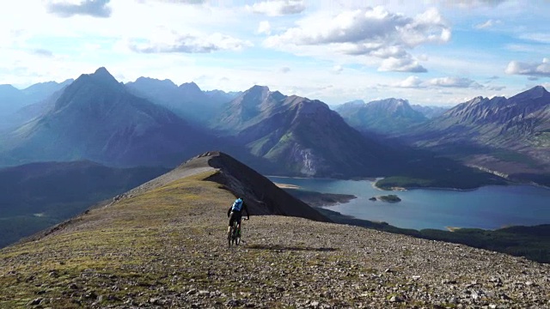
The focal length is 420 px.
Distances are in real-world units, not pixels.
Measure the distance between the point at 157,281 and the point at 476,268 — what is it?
18240 millimetres

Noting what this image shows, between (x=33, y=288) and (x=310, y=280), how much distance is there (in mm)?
12337

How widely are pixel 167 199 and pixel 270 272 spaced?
5125 cm

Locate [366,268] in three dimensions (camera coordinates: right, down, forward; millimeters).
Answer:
(5106, 6352, 23500)

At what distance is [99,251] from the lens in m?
29.8

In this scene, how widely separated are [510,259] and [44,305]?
28.1m

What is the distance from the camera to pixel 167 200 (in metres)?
69.1

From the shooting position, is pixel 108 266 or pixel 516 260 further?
pixel 516 260

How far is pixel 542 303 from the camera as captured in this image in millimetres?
15805

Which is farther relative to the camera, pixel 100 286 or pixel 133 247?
pixel 133 247

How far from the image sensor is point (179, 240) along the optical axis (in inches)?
1324

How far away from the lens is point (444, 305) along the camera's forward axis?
51.3 feet

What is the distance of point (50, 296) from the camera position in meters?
16.6

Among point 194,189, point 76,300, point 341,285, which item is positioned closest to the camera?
point 76,300

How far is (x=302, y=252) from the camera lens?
94.3 ft

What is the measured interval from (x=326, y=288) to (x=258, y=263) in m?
6.75

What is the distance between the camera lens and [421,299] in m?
16.6

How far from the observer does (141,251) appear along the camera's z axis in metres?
28.4

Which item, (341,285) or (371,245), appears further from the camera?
(371,245)

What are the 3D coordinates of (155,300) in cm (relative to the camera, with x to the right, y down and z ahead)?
(-464, 567, 1630)

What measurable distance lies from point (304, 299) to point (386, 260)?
37.1 feet

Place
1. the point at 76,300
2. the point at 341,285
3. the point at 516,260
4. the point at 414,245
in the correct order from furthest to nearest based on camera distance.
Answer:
the point at 414,245 > the point at 516,260 > the point at 341,285 > the point at 76,300

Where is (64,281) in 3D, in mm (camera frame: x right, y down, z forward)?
(-9610, 5774, 19188)
